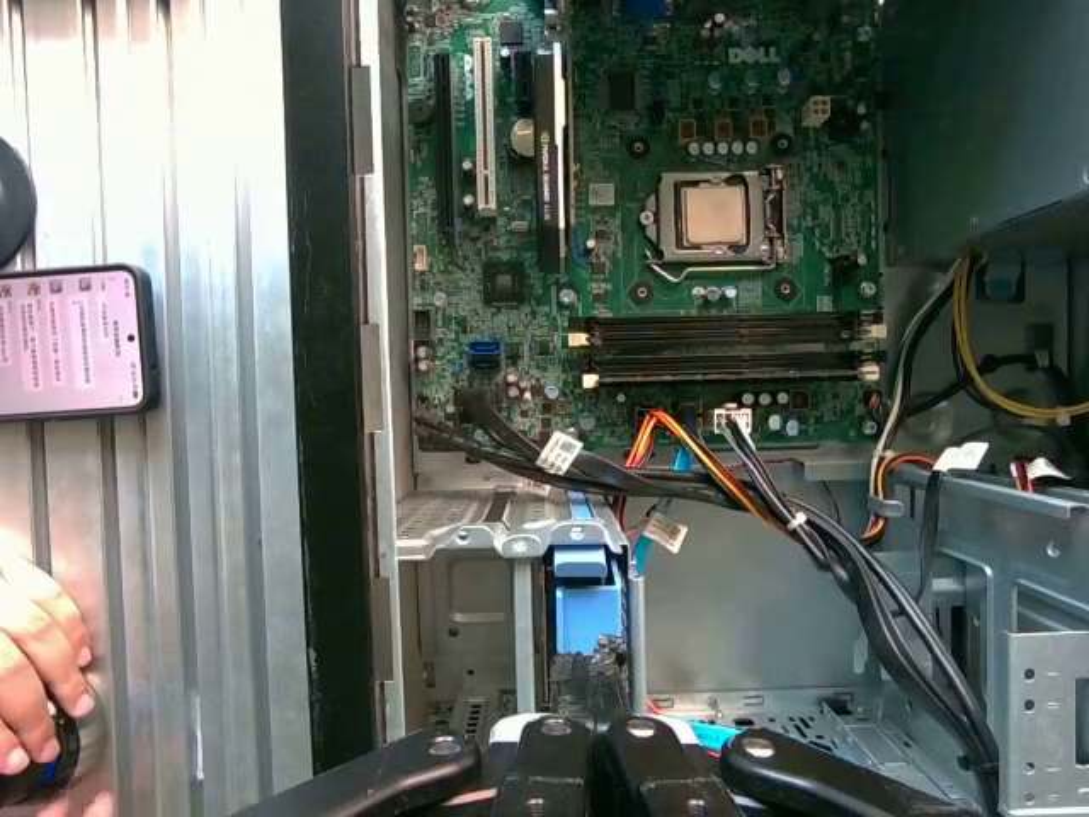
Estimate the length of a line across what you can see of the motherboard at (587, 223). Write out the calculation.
Physical size: about 24.4 cm
Edge pixels: (409, 223), (877, 223)
Size in the image = 877 - 409 = 468 px
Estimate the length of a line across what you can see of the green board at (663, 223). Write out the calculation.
Physical size: about 24.3 cm
Edge pixels: (410, 223), (877, 223)
Size in the image = 877 - 410 = 467 px
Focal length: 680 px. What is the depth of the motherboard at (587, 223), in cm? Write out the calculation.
Distance from the camera = focal length * physical size / size in the image = 680 * 24.4 / 468 = 35.5 cm
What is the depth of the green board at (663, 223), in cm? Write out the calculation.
Distance from the camera = focal length * physical size / size in the image = 680 * 24.3 / 467 = 35.4 cm
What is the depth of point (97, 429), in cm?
36.9
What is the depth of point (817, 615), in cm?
37.7
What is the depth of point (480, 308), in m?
0.349
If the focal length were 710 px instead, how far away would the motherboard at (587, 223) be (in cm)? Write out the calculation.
Distance from the camera = focal length * physical size / size in the image = 710 * 24.4 / 468 = 37.0 cm
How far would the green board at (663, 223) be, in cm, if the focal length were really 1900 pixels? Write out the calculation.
Distance from the camera = focal length * physical size / size in the image = 1900 * 24.3 / 467 = 98.9 cm
